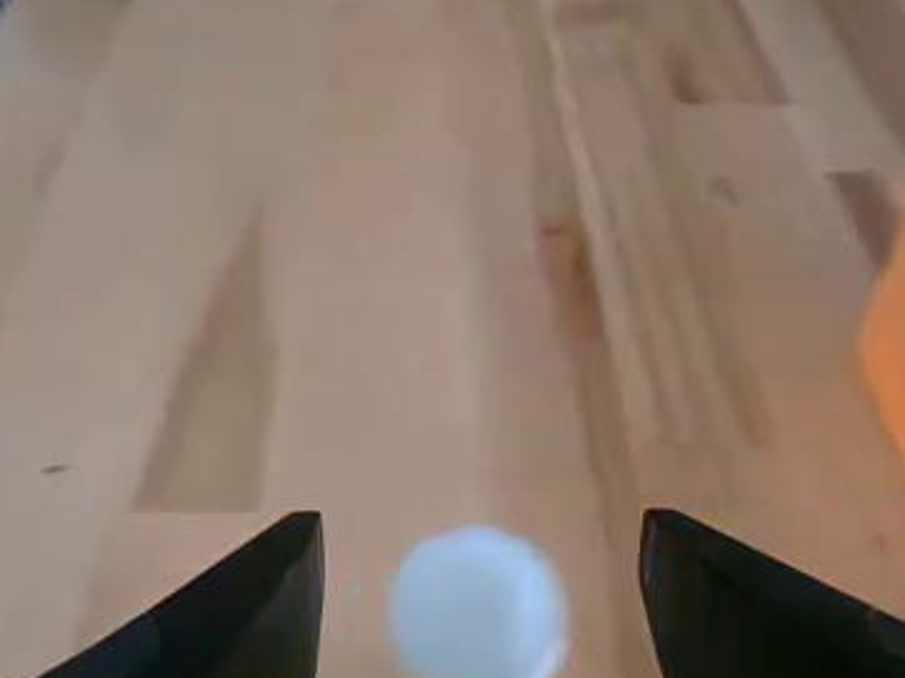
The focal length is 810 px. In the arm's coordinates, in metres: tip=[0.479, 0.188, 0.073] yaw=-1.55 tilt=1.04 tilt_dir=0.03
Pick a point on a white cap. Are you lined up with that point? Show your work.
White cap: at (478, 614)
Where the gripper would land if lowered vertically: (486, 592)
Error right in the picture: about -0.001 m
Error up in the picture: about -0.003 m
Picture right, in the arm's axes = (cos(yaw), sin(yaw)) = (cos(-1.55), sin(-1.55)) = (0.021, -1.000)
Picture up, in the arm's axes = (-sin(yaw), cos(yaw)) = (1.000, 0.021)
Move = error right * picture right + error up * picture up = -0.001 * (0.021, -1.000) + (-0.003) * (1.000, 0.021) = (-0.003, 0.001) m
Target = tip + move = (0.479, 0.188) + (-0.003, 0.001) = (0.476, 0.189) m
Distance to move = sqrt((-0.003)^2 + 0.001^2) = 0.003 m
Lined up (within 0.02 m)? 0.003 < 0.02, so yes
